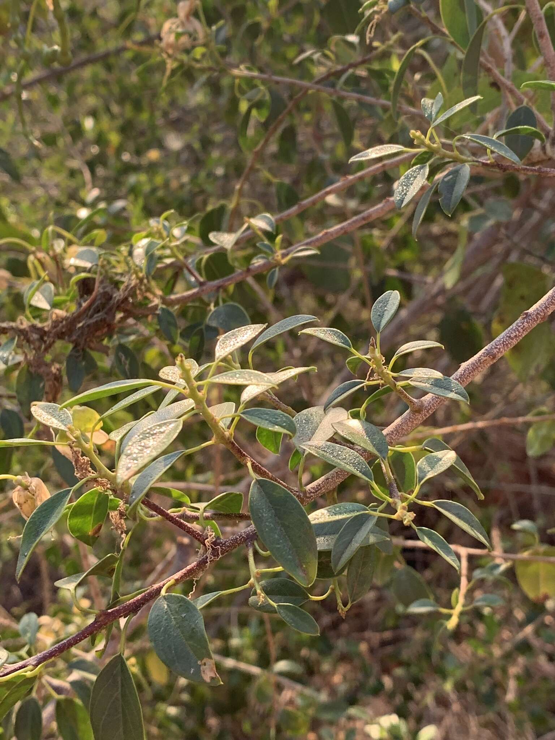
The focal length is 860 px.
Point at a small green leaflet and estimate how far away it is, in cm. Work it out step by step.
Position in the image: (284, 529)
Endpoints: (257, 480), (312, 582)
Size in pixels = √((312 − 257)² + (582 − 480)²) = 116 px
Physical size ≈ 3.8 cm
Depth = focal length × physical size ÷ size in pixels = 860 × 3.8 ÷ 116 = 28.2 cm
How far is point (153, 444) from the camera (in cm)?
26.8
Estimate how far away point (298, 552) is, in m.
0.281
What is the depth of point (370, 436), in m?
0.303
